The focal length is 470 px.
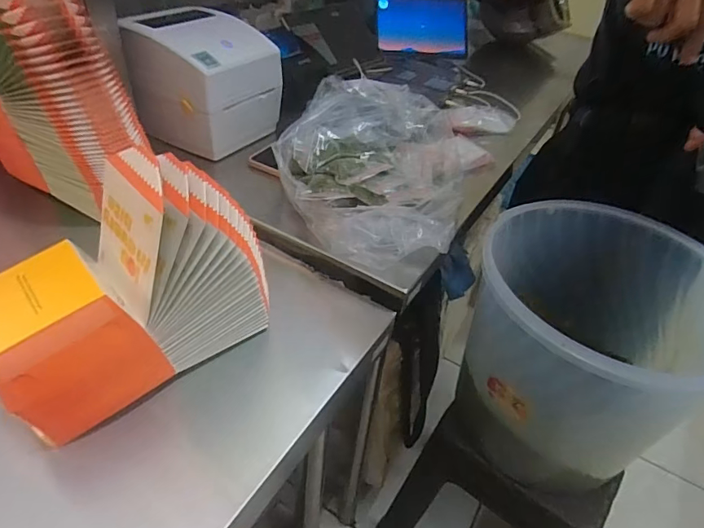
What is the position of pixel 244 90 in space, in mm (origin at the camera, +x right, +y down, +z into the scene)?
(-165, -266, 720)

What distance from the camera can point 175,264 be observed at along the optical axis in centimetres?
38.8

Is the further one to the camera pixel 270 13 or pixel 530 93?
pixel 530 93

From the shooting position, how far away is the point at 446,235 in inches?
23.33

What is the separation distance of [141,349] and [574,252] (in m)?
0.675

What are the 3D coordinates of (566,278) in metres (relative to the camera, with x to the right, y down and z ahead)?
(0.369, 0.024, 0.810)

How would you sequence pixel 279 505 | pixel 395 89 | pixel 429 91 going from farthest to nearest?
pixel 429 91 > pixel 279 505 > pixel 395 89

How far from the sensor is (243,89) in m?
0.715

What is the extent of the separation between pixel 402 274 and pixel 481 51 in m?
1.226

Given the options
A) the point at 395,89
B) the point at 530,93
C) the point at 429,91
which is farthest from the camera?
the point at 530,93

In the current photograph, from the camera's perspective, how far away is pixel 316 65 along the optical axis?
930 millimetres

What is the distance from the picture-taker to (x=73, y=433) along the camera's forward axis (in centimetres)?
39.9

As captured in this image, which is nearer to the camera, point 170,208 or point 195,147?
point 170,208

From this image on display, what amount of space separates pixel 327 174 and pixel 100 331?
14.14 inches

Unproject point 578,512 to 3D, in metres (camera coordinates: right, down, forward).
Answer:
(0.335, 0.367, 0.695)

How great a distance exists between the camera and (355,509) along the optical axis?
1126mm

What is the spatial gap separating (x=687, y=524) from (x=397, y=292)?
1.188m

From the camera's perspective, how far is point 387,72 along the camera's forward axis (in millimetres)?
1117

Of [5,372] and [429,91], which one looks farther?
[429,91]

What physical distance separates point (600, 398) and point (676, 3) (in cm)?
44.2

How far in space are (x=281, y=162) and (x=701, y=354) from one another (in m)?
0.674

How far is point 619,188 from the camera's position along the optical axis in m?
0.753

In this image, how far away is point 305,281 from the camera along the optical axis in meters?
0.621
